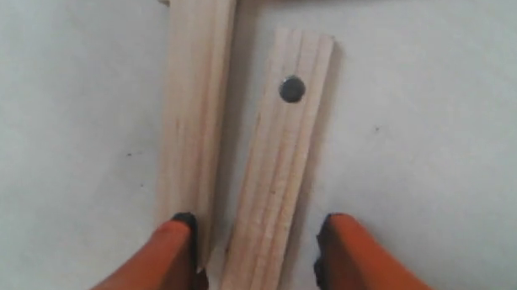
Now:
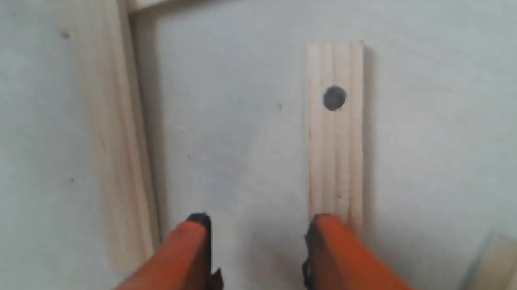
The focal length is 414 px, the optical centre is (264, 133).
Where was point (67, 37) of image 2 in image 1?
[167, 5]
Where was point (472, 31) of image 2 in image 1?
out of view
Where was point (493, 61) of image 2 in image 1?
out of view
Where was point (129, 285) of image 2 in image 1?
on the gripper
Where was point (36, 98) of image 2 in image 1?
[114, 59]
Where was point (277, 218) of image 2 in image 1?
hidden
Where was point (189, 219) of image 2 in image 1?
on the gripper
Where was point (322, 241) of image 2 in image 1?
on the gripper
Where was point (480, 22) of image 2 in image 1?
out of view
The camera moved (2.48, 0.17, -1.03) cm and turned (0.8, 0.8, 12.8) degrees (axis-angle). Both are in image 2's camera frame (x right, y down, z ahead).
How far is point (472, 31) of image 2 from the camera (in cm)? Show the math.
In image 1: out of view, so can't triangulate
Depth: about 12.6 cm
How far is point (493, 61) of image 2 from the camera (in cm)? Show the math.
In image 1: out of view, so can't triangulate
Depth: about 12.6 cm
